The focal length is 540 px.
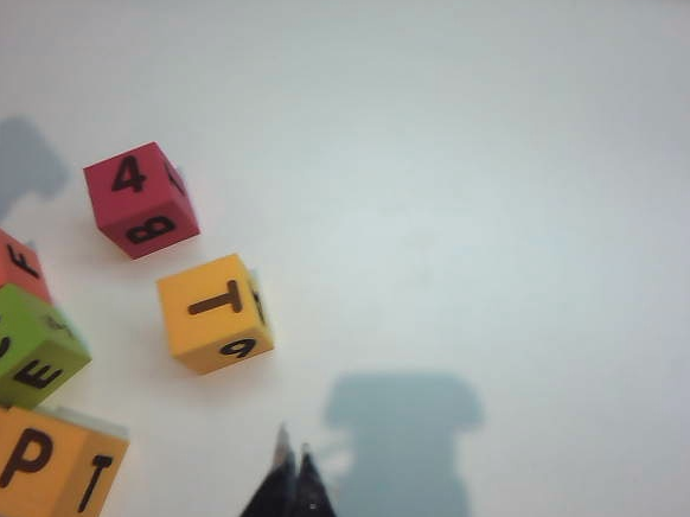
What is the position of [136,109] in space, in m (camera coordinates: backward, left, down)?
(-0.446, 0.171, -0.123)

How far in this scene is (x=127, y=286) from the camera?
1.248 feet

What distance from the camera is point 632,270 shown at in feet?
1.152

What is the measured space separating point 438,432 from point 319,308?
107 millimetres

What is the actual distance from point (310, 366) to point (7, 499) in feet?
0.573

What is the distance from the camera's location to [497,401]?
0.326m

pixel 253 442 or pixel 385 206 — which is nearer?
pixel 253 442

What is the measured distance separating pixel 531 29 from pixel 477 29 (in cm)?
4.4

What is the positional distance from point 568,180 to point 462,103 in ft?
0.327

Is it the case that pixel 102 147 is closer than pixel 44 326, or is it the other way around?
pixel 44 326

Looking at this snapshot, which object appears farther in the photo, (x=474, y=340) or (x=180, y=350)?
(x=474, y=340)

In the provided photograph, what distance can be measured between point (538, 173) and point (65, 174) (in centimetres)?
36.0

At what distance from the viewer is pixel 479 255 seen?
1.198 ft

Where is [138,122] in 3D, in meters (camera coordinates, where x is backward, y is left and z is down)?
(-0.439, 0.168, -0.110)

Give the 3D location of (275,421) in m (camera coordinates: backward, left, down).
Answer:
(-0.333, 0.043, 0.100)

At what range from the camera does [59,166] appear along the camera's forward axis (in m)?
0.429

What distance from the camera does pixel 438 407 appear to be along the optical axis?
0.327 metres

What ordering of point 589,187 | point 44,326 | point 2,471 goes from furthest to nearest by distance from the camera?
1. point 589,187
2. point 44,326
3. point 2,471

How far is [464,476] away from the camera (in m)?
0.311

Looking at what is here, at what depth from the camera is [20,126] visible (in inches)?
17.71

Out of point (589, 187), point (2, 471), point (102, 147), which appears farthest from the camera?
point (102, 147)

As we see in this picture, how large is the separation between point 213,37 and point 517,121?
268 mm

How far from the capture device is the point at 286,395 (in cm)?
33.9
